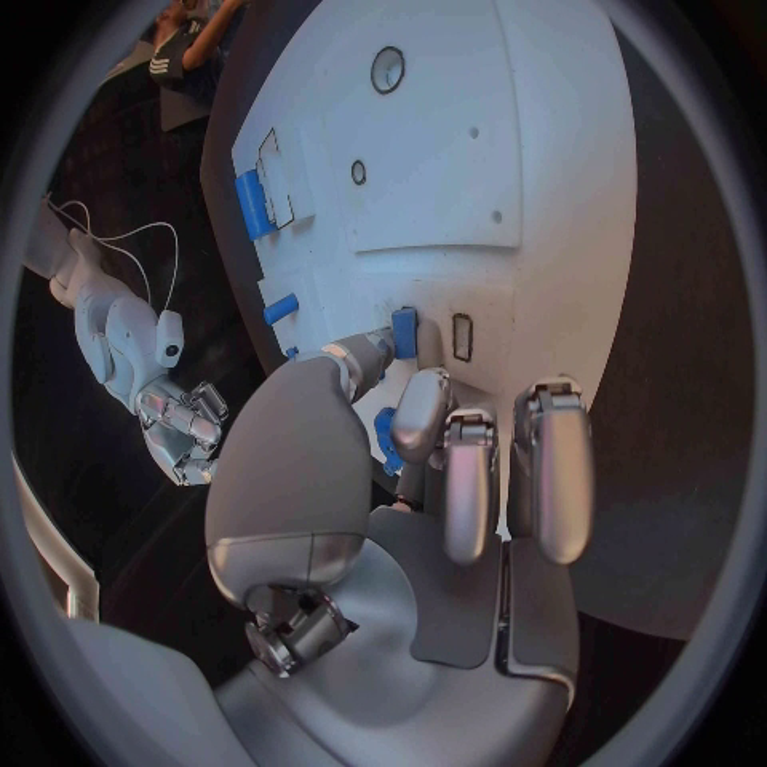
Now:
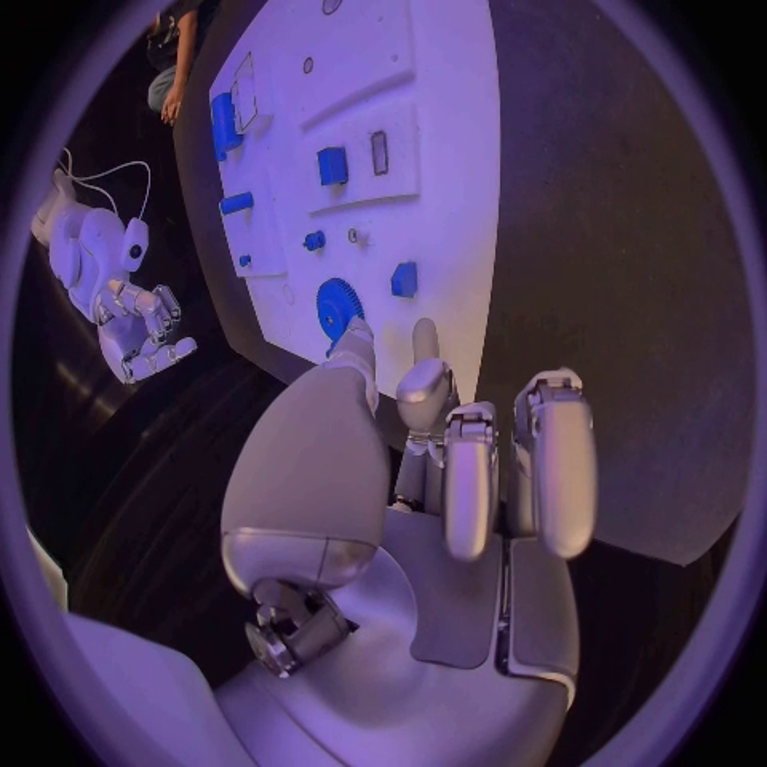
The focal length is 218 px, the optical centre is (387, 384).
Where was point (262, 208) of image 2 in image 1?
[310, 313]
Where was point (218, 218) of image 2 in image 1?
[256, 282]
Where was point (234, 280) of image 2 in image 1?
[277, 344]
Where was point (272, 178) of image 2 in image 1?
[319, 285]
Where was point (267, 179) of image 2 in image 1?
[313, 284]
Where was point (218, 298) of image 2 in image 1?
[259, 346]
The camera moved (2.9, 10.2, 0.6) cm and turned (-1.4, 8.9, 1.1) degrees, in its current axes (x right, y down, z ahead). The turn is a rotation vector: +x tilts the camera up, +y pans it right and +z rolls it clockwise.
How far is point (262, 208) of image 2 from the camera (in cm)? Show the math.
Match in image 1: (310, 313)
Lens distortion: too large to triangulate
Depth by eye ≈ 20.2 cm
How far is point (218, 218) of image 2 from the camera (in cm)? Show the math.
Match in image 1: (256, 282)
Lens distortion: too large to triangulate
Depth by eye ≈ 29.6 cm
